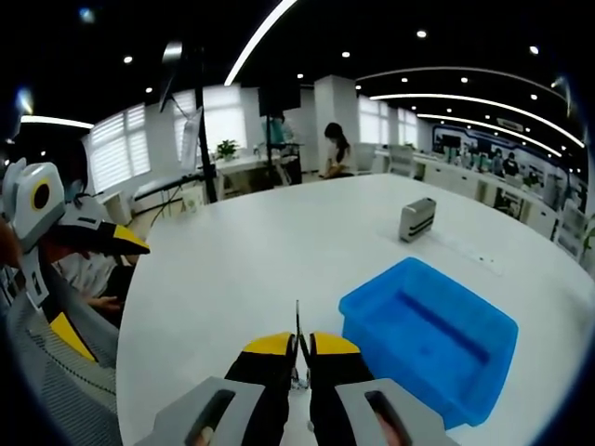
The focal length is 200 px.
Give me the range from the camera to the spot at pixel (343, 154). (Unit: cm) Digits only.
210.3

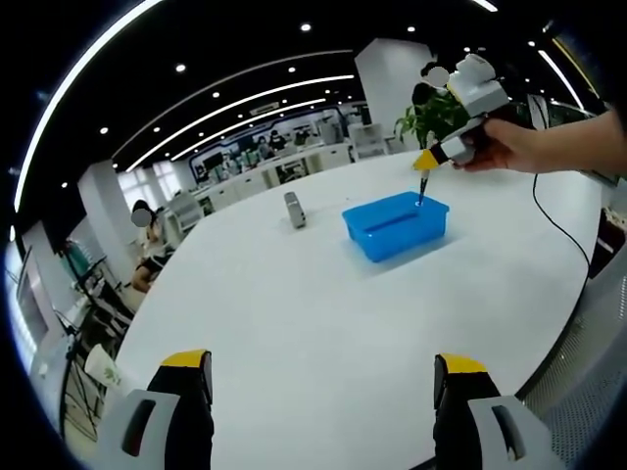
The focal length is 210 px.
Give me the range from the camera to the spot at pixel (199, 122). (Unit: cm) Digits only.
363.5

